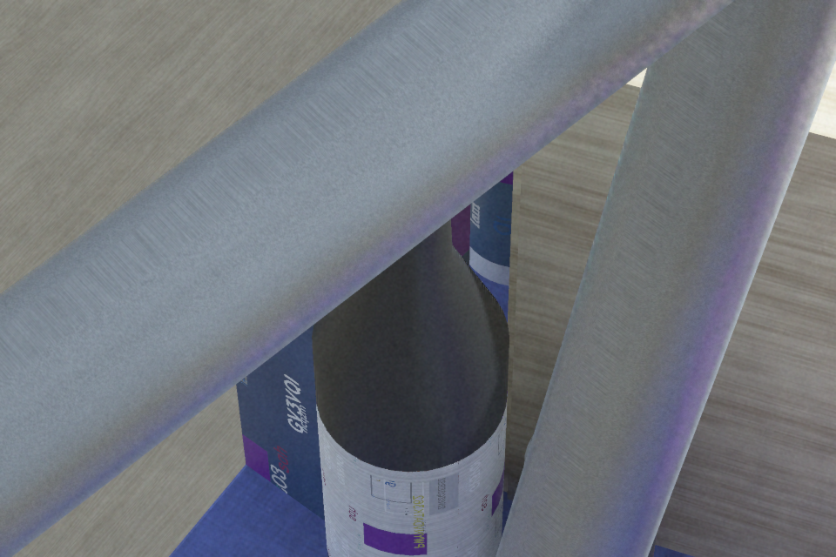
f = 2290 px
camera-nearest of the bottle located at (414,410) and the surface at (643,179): The surface at (643,179).
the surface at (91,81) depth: 2.34 meters.
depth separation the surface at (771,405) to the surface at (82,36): 1.45 meters.
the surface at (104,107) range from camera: 2.32 meters.
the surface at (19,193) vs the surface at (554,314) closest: The surface at (554,314).
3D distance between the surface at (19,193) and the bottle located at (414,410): 1.45 meters.
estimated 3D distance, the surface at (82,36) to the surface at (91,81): 0.06 meters.
